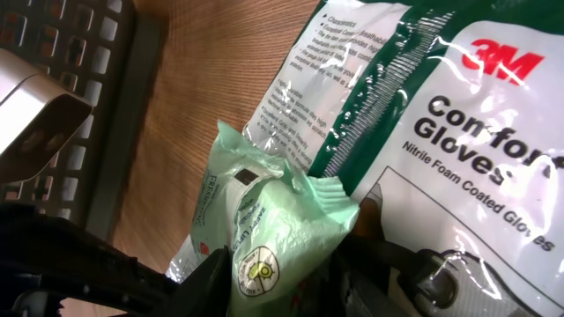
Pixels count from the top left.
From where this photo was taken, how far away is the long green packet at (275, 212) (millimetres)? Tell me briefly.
Roughly 85 millimeters from the viewpoint.
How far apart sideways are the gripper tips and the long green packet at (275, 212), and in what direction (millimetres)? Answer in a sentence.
That's 1 millimeter to the left.
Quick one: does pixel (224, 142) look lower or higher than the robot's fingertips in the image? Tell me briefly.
Pixel (224, 142) is higher in the image.
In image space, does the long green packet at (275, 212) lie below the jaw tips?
No.
